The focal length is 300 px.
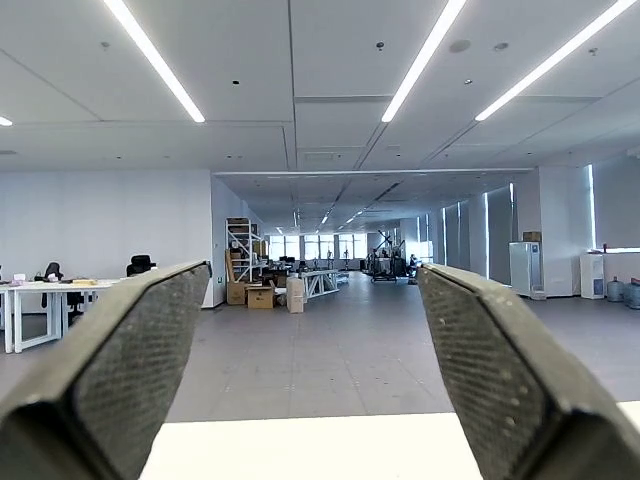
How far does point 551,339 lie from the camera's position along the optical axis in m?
0.056

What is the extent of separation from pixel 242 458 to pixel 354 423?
0.506 ft

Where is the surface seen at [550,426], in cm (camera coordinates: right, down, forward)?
(3.5, 2.6, 4.6)

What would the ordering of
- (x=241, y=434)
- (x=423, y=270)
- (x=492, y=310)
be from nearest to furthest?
(x=492, y=310)
(x=423, y=270)
(x=241, y=434)

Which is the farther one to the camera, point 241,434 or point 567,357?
point 241,434

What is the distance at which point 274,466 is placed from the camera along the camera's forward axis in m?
0.342

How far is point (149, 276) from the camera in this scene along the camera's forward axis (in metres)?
0.072

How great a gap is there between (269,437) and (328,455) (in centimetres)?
8.4

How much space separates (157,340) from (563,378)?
79 millimetres

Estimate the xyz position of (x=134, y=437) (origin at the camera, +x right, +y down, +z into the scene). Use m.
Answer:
(-0.037, 0.037, 0.061)

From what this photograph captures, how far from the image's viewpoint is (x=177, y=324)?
0.257 feet

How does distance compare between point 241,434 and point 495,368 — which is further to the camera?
point 241,434

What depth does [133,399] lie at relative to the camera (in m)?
0.061

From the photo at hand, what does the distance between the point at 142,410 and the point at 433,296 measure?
75 millimetres

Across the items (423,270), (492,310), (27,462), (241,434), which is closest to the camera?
(27,462)

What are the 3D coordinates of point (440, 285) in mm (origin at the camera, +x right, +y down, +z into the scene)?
(32, 8, 80)

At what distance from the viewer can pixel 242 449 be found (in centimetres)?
37.2

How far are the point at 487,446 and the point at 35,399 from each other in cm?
8.0

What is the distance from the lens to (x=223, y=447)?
37.7 cm

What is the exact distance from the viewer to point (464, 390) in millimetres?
72

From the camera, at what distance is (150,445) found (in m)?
0.068

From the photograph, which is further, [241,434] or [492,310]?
[241,434]

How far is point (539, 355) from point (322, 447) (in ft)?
1.278
